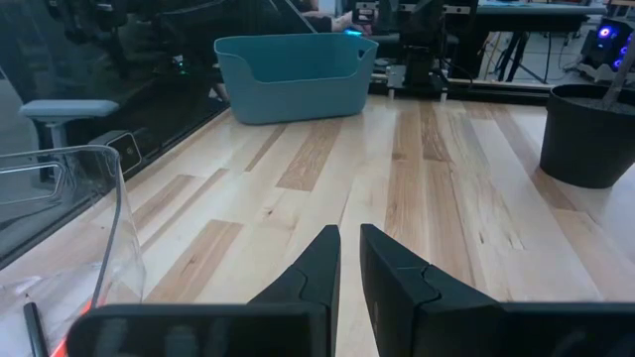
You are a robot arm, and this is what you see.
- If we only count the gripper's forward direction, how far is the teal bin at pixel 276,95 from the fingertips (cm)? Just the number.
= 44.2
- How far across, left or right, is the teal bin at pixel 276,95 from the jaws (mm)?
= 80 left
